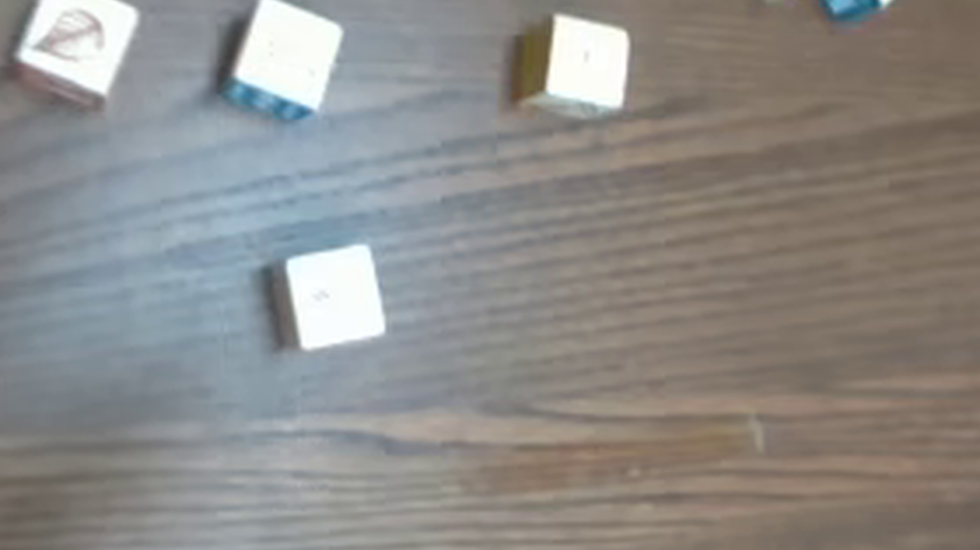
Not the length, the width: how wide is the whitish cube @ (288, 50)? A rough figure will do. Answer: Looks like 3 centimeters.
what depth is the whitish cube @ (288, 50) at
A rough figure will do. Answer: 38 centimeters from the camera.
